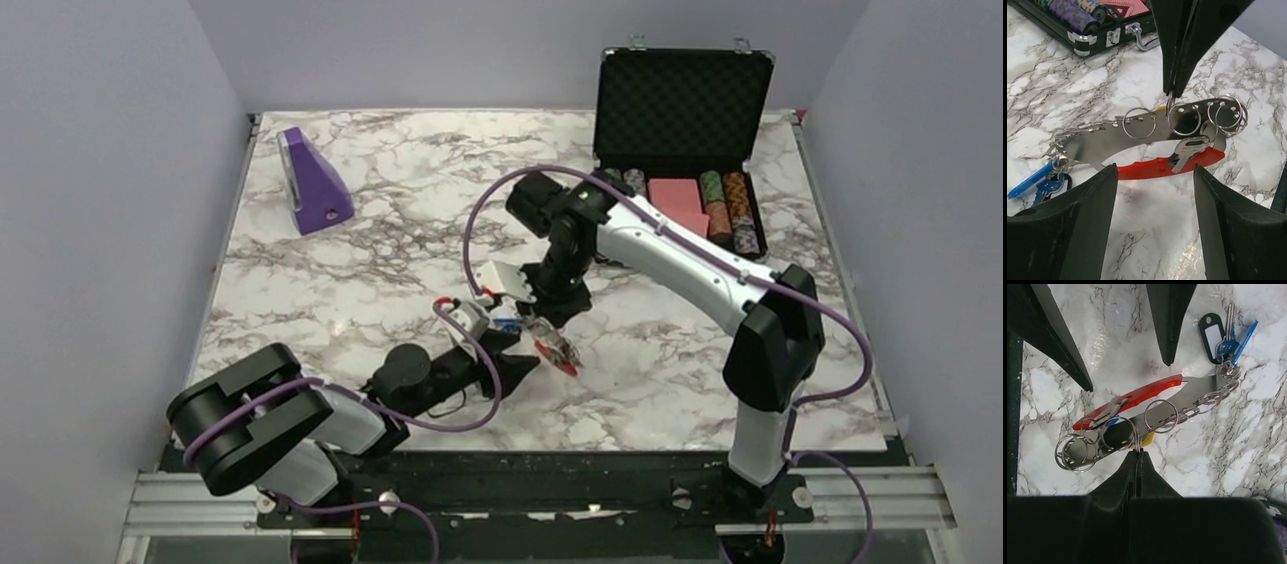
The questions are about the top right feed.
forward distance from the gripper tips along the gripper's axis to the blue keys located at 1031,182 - 2.2 cm
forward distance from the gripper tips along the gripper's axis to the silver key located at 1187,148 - 2.8 cm
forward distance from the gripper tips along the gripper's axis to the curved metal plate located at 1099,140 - 3.4 cm
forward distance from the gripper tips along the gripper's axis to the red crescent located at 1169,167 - 3.4 cm
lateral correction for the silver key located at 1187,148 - right
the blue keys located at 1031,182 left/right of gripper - left
